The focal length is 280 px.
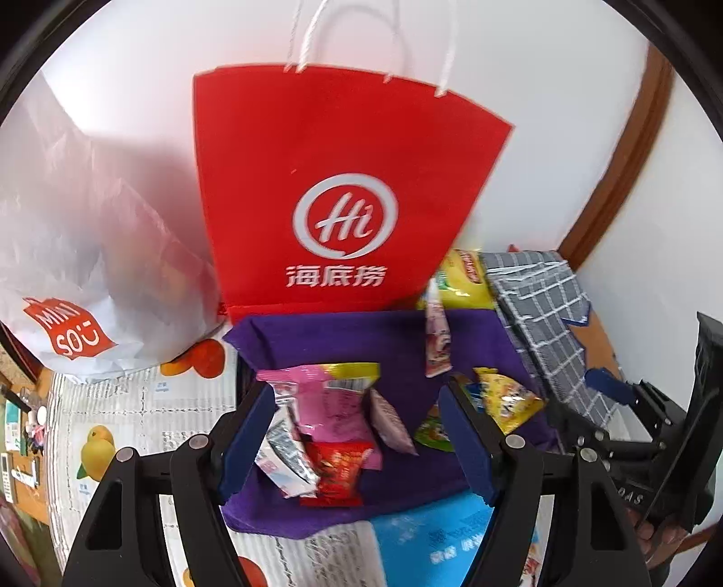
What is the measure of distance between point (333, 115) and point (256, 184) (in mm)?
71

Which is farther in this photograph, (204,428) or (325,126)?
(204,428)

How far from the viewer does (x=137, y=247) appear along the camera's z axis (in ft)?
0.55

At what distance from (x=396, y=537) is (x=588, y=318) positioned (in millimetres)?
502

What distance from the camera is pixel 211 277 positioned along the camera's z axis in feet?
0.95

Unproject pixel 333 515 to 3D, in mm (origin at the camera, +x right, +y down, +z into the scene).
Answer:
(-18, 160, 177)

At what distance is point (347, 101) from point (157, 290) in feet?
0.69

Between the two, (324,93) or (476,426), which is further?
(324,93)

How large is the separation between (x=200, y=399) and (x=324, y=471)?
0.15 m

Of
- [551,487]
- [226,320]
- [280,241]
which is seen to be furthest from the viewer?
[226,320]

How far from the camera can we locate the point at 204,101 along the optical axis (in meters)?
0.11

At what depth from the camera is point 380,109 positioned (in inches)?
5.64

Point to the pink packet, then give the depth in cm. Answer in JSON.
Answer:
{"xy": [326, 407], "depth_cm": 20.8}

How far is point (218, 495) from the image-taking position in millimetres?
58

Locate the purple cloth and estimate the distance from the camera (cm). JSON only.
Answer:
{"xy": [344, 339], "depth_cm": 31.5}

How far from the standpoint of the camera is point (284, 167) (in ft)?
0.54

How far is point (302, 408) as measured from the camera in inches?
8.01

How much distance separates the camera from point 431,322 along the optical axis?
12.24 inches

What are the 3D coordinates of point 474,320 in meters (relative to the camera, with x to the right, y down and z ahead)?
(0.158, 0.009, 0.351)
